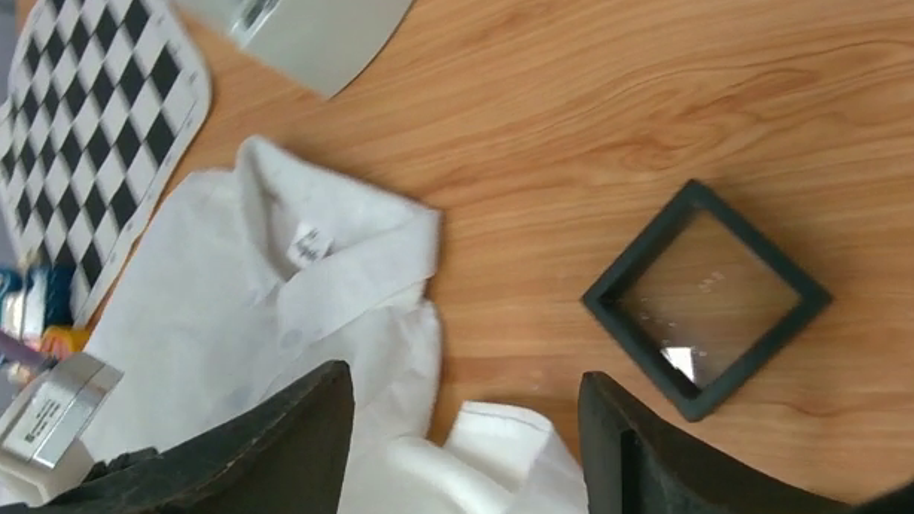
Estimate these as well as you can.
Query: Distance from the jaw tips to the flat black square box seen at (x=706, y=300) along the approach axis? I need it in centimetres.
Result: 8.7
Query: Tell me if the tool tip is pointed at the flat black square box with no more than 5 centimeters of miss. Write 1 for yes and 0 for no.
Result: 0
